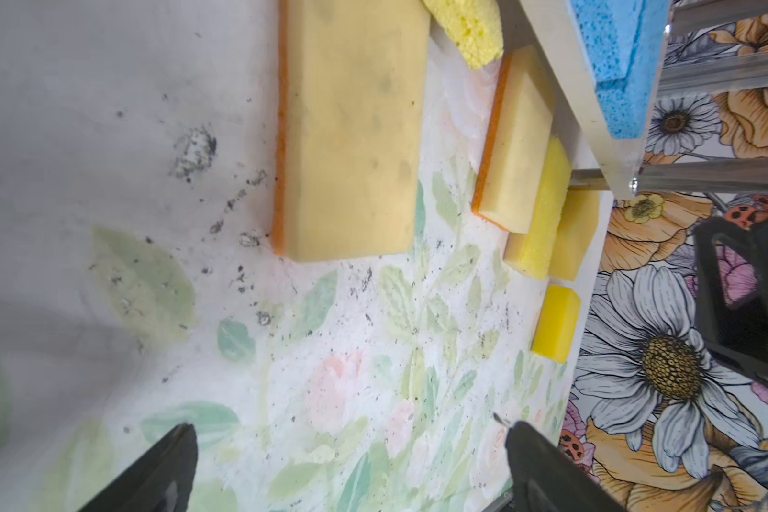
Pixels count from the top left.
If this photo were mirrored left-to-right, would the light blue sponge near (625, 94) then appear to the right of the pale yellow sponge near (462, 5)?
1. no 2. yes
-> 1
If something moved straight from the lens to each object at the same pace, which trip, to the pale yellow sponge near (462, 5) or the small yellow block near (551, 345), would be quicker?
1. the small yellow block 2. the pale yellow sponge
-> 2
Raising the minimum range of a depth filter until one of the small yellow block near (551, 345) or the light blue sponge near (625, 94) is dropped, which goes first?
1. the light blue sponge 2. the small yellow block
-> 1
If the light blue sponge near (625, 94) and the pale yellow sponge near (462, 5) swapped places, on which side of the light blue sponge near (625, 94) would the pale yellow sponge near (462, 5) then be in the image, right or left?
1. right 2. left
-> 1
